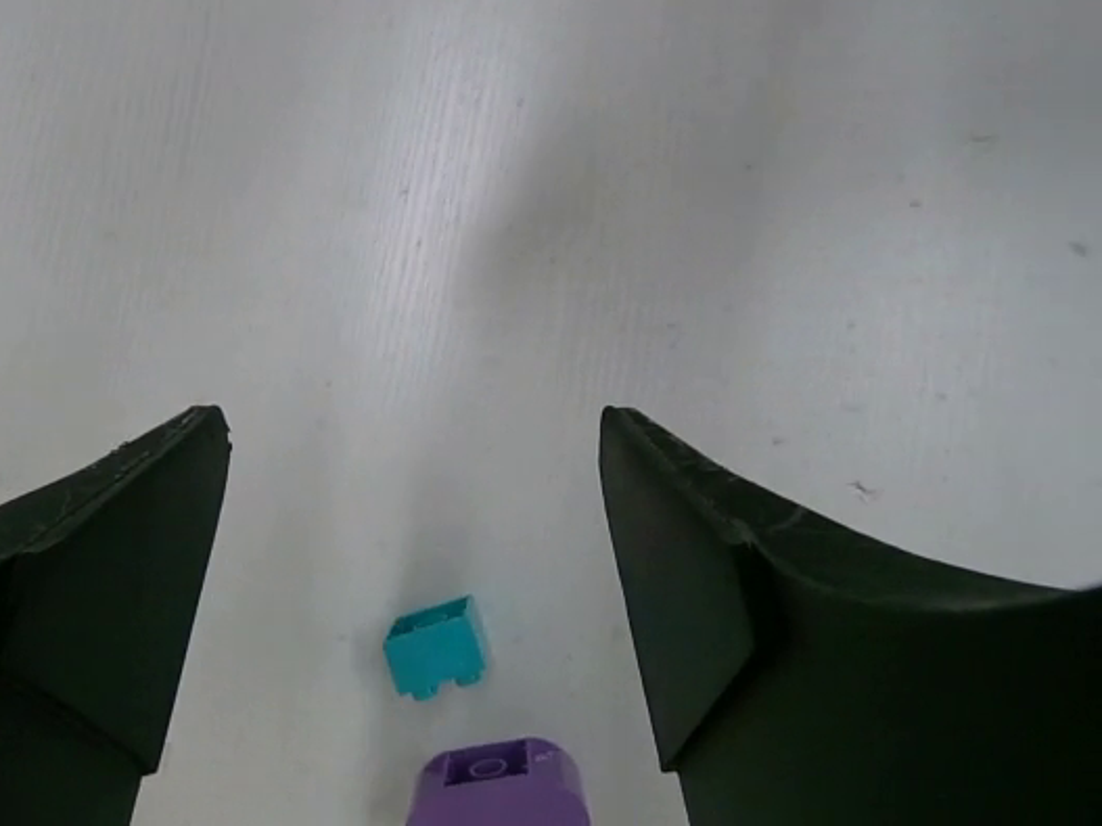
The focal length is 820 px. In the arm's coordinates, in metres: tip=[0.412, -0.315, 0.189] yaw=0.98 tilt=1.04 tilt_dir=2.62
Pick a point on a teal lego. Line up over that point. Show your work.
Teal lego: pixel (435, 647)
Where the gripper would land: (476, 440)
Offset right in the image ≈ -0.013 m
Offset up in the image ≈ -0.070 m
Image right, in the arm's axes = (cos(yaw), sin(yaw)) = (cos(0.98), sin(0.98)) = (0.557, 0.830)
Image up, in the arm's axes = (-sin(yaw), cos(yaw)) = (-0.830, 0.557)
Move = offset right × image right + offset up × image up = -0.013 × (0.557, 0.830) + (-0.070) × (-0.830, 0.557) = (0.051, -0.050) m
Target = tip + move = (0.412, -0.315) + (0.051, -0.050) = (0.463, -0.365) m
Length of the move = √(0.051² + (-0.050)²) = 0.071 m
Already lined up (within 0.02 m)? 0.071 ≥ 0.02, so no
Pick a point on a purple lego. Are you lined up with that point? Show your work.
Purple lego: pixel (496, 789)
Where the gripper would land: (476, 440)
Offset right in the image ≈ 0.007 m
Offset up in the image ≈ -0.117 m
Image right, in the arm's axes = (cos(yaw), sin(yaw)) = (cos(0.98), sin(0.98)) = (0.557, 0.830)
Image up, in the arm's axes = (-sin(yaw), cos(yaw)) = (-0.830, 0.557)
Move = offset right × image right + offset up × image up = 0.007 × (0.557, 0.830) + (-0.117) × (-0.830, 0.557) = (0.101, -0.059) m
Target = tip + move = (0.412, -0.315) + (0.101, -0.059) = (0.513, -0.374) m
Length of the move = √(0.101² + (-0.059)²) = 0.117 m
Lined up (within 0.02 m)? 0.117 ≥ 0.02, so no
